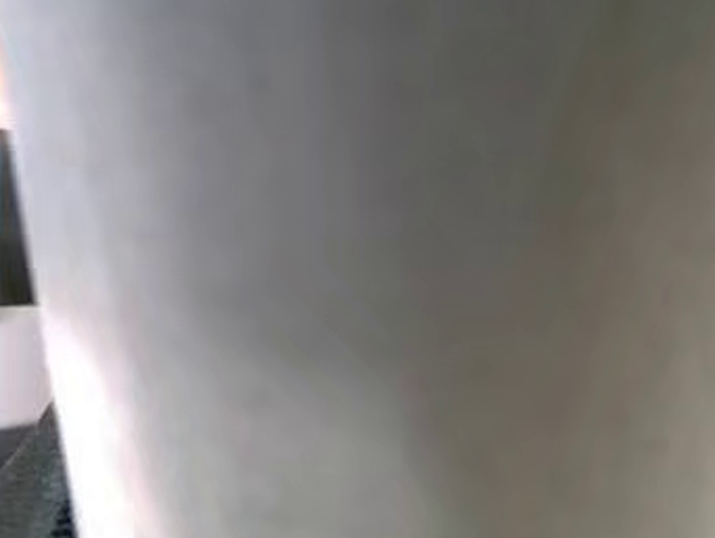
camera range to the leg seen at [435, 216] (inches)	1.9
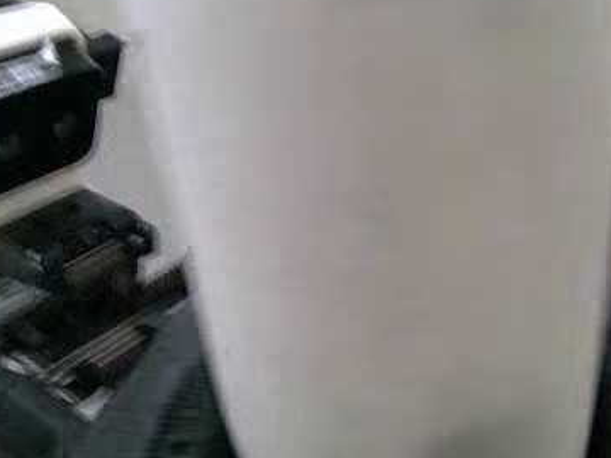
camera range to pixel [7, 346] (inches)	8.1
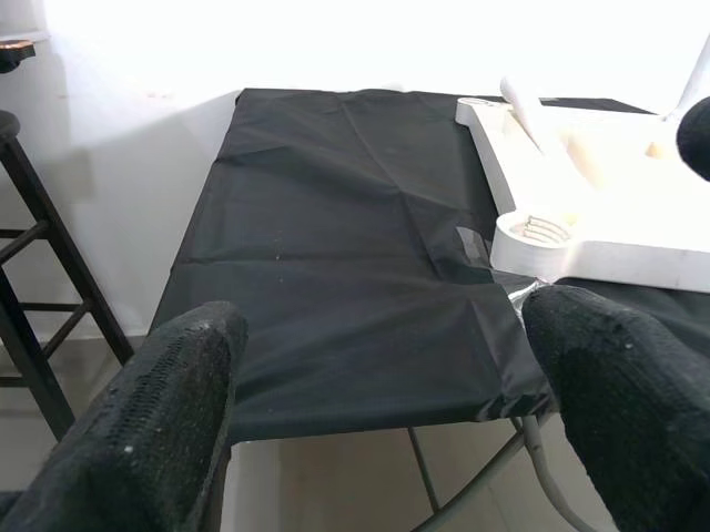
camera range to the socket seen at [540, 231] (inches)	14.0
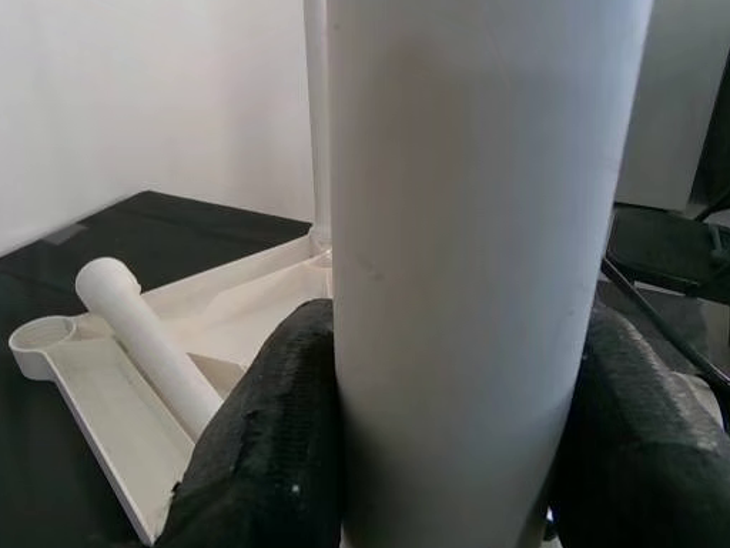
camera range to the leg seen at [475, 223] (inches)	2.1
